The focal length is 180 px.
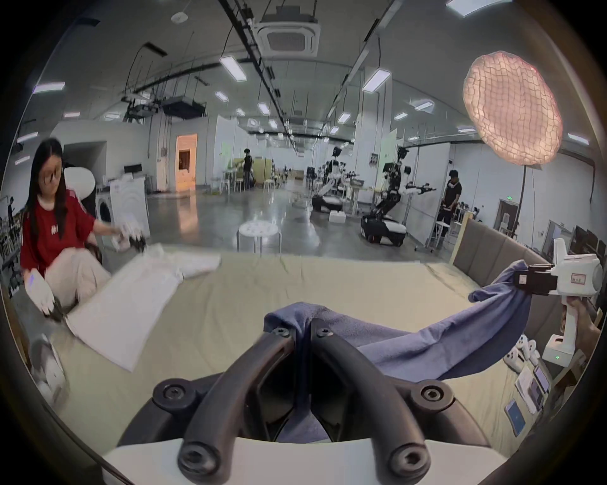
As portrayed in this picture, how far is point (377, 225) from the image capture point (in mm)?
2448

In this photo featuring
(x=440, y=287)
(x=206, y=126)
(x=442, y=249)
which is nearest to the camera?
(x=440, y=287)

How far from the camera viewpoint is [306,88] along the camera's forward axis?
5.331 m

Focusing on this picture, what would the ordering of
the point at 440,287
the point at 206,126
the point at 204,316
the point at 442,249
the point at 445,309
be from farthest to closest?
the point at 206,126 > the point at 442,249 > the point at 440,287 > the point at 445,309 > the point at 204,316

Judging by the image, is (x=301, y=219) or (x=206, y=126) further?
(x=206, y=126)

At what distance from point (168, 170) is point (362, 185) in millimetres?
7080

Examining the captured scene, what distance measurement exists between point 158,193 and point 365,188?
708.7 centimetres

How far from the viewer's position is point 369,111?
4.658 meters

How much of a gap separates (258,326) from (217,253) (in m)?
0.507

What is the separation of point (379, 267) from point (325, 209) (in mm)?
3129

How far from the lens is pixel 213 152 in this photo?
5503 millimetres

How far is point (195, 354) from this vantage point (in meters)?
0.340

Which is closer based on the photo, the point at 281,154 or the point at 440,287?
the point at 440,287

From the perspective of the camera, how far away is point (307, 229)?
115.90 inches

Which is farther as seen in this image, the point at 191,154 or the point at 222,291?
the point at 191,154

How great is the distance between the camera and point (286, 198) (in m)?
5.307

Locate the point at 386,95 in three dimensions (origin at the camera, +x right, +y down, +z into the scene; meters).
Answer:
(2.817, -5.024, 4.277)

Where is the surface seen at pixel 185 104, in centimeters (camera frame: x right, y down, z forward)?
(-397.6, -466.9, 392.9)

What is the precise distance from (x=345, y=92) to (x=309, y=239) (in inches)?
238.93

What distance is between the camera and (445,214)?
3029 mm

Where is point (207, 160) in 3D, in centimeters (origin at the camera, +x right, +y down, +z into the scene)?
(-357.2, -308.8, 559.6)

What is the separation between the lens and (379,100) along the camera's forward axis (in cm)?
441.5

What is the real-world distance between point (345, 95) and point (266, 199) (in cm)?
486.9
